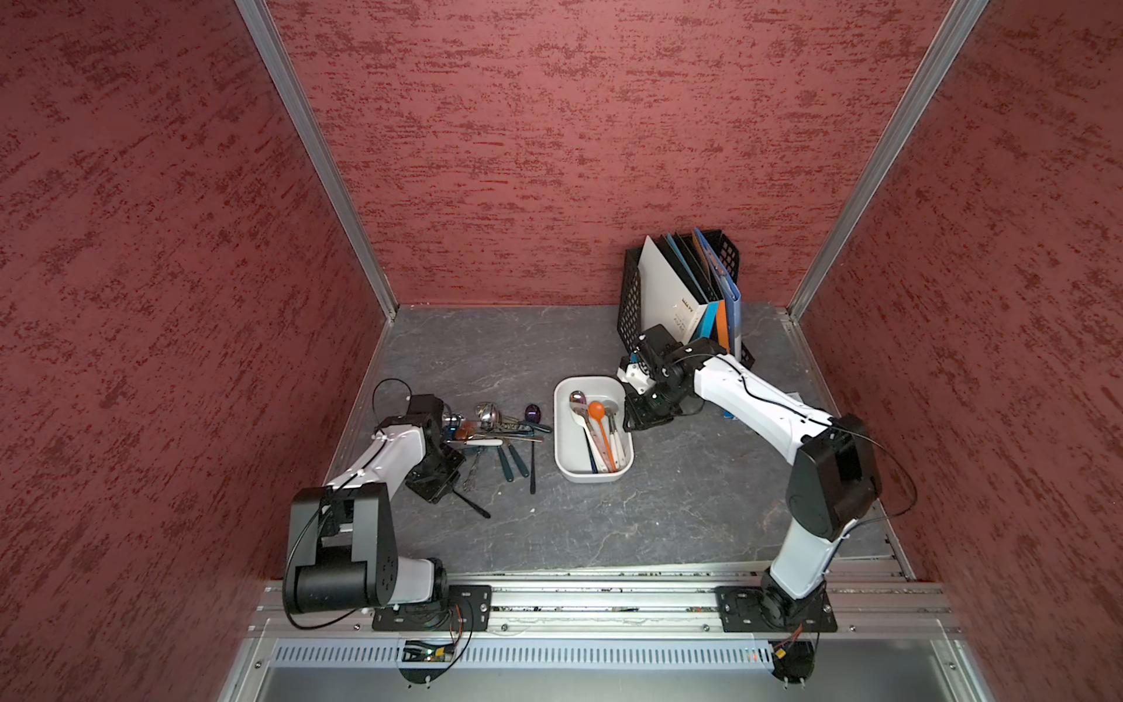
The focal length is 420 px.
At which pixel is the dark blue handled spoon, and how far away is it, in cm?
(577, 398), 101.4 cm
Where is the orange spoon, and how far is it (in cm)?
(596, 410), 99.6 cm
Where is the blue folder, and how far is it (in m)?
(733, 297), 0.845 m
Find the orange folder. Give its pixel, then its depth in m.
(722, 316), 0.874 m
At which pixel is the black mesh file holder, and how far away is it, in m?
(727, 245), 1.017 m
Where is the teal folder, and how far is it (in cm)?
(707, 309), 82.7 cm
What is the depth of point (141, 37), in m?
0.54
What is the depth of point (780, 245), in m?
1.10
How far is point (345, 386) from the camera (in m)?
1.04
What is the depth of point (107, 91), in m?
0.51
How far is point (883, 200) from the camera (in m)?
0.93
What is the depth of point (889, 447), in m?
0.90
